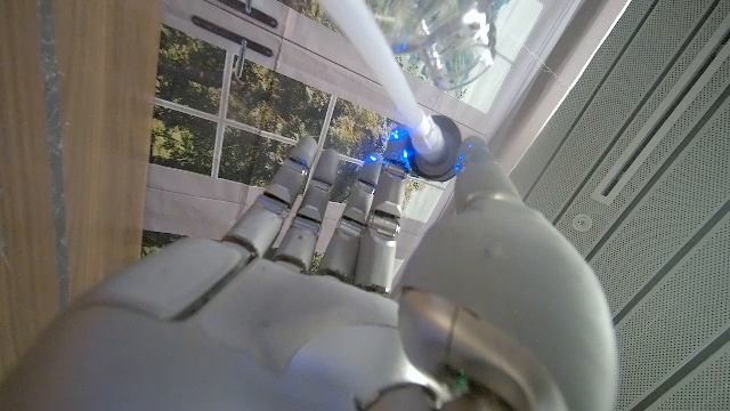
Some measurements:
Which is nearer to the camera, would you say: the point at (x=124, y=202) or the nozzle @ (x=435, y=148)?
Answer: The nozzle @ (x=435, y=148).
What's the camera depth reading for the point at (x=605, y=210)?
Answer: 107.6 centimeters.
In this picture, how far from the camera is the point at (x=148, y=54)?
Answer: 38.5 centimeters.
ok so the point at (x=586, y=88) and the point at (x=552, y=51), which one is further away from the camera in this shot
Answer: The point at (x=586, y=88).
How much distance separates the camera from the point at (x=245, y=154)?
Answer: 54.3 centimeters.
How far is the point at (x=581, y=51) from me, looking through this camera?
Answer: 63.2 centimeters.
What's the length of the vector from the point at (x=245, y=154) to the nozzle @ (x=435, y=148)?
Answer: 51.7 centimeters.
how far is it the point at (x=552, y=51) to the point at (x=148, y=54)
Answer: 84.5 centimeters.
